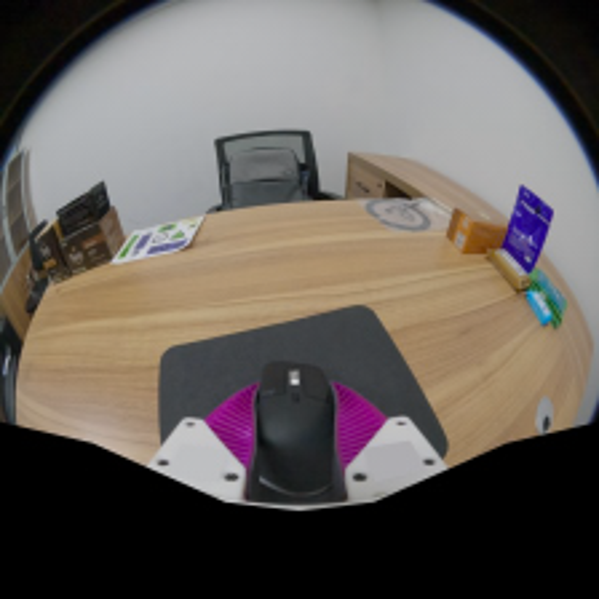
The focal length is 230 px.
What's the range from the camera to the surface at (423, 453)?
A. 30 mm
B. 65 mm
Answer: B.
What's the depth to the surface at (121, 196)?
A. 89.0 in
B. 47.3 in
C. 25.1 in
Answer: B.
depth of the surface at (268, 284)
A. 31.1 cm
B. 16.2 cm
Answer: A.
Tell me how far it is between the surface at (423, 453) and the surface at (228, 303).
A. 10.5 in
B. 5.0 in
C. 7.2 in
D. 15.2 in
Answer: A.
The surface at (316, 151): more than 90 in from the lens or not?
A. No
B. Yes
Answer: A.
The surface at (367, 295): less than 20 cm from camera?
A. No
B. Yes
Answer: A.
